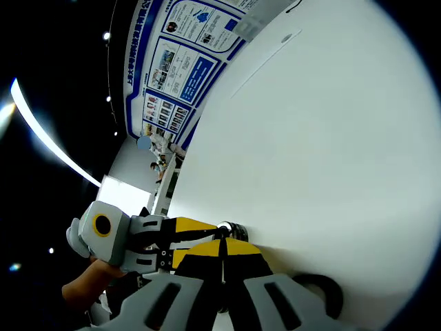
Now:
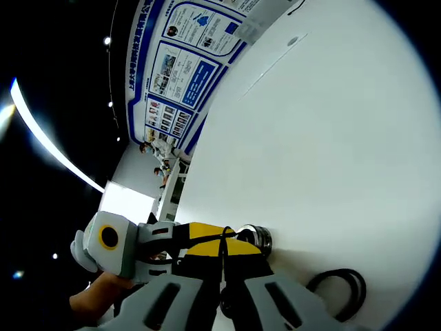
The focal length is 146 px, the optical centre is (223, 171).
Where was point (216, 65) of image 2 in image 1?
[215, 62]
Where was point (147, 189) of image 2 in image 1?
[143, 183]
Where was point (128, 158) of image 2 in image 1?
[125, 153]
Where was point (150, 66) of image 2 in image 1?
[149, 61]
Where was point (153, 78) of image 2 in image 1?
[151, 73]
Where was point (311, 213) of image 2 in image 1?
[287, 213]
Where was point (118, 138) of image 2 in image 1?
[115, 133]
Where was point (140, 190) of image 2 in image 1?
[136, 185]
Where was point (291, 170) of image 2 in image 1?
[271, 168]
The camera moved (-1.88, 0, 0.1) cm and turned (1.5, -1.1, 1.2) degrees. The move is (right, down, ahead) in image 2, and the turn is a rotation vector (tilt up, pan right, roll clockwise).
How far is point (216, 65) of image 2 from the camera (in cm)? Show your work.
Match in image 1: (215, 62)
Lens distortion: too large to triangulate
Depth ≈ 175.5 cm
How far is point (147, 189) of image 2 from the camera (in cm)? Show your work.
Match in image 1: (143, 183)
Lens distortion: too large to triangulate
Depth ≈ 372.0 cm
